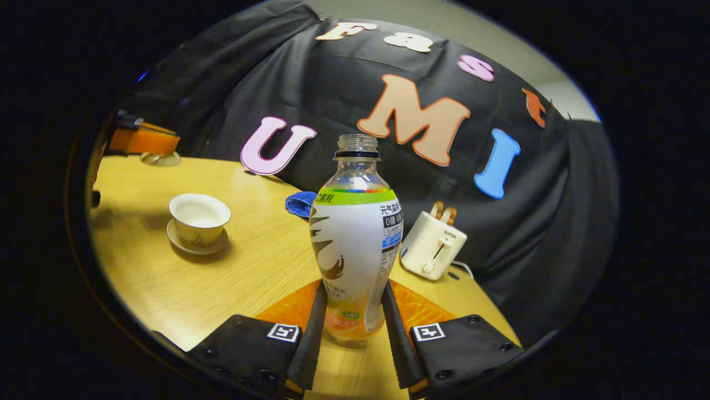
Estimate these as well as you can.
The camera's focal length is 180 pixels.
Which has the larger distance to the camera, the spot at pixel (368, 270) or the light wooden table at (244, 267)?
The light wooden table at (244, 267).
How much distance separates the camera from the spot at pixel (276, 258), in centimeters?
27.4 centimeters, roughly.
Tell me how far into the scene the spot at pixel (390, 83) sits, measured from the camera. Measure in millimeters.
The camera is 535 millimeters from the spot at pixel (390, 83).
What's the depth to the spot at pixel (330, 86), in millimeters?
It's about 615 millimeters away.
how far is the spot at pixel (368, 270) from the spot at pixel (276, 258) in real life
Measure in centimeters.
Approximately 23.4 centimeters.
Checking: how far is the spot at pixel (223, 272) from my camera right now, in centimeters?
About 17.5 centimeters from the camera.
